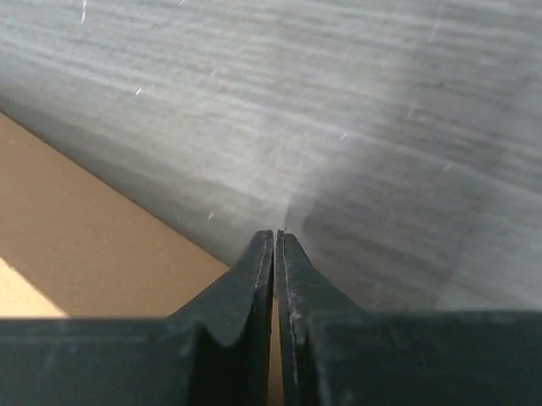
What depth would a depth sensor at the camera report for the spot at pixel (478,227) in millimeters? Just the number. 133
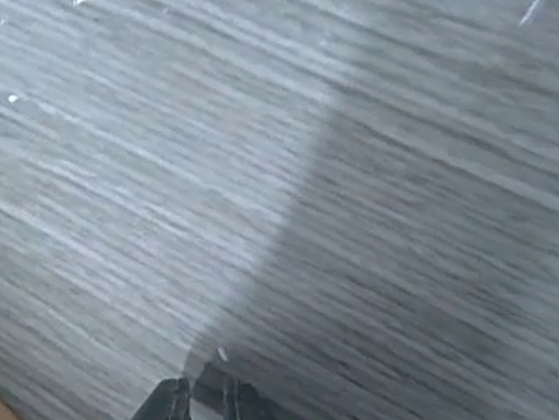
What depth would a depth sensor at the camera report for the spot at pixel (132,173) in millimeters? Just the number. 148
